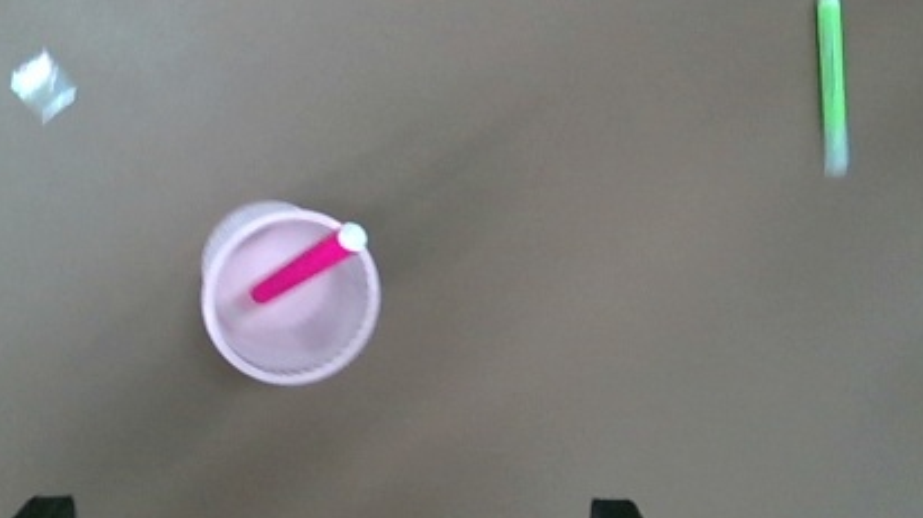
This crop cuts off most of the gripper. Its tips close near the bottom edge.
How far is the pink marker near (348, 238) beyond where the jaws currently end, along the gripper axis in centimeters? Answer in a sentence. Along the gripper's pointing direction, the pink marker near (348, 238) lies ahead of the fingertips by 27.8cm.
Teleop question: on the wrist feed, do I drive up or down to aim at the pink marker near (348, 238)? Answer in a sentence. In the camera picture, the vertical way to aim at the pink marker near (348, 238) is up.
